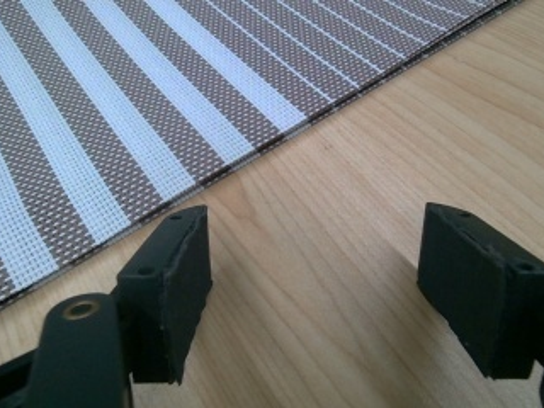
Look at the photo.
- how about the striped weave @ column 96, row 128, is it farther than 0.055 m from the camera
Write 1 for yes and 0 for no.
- 1
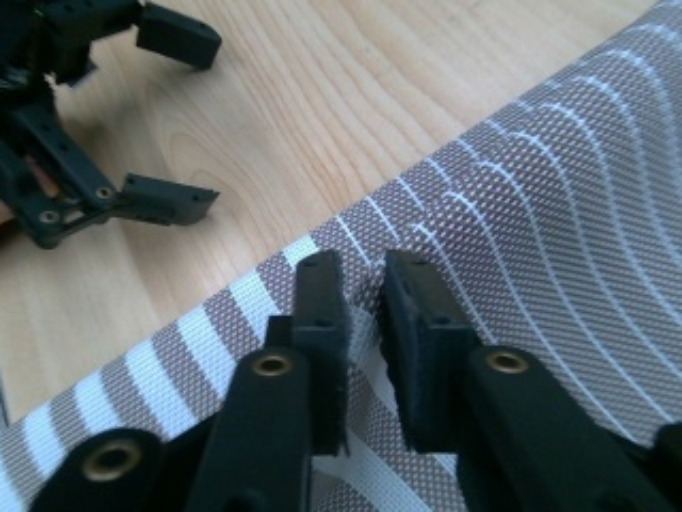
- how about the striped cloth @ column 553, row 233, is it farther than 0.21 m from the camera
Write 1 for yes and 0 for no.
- 0
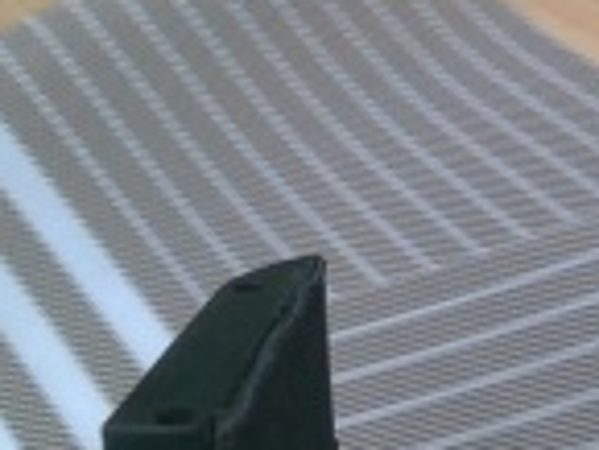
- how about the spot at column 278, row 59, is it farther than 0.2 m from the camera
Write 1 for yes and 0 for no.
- 1
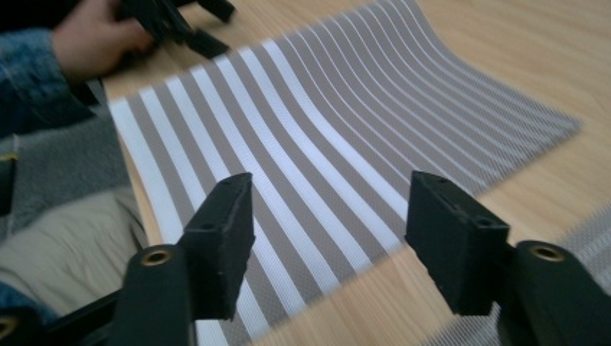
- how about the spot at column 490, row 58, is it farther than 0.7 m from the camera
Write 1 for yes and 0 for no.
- 0
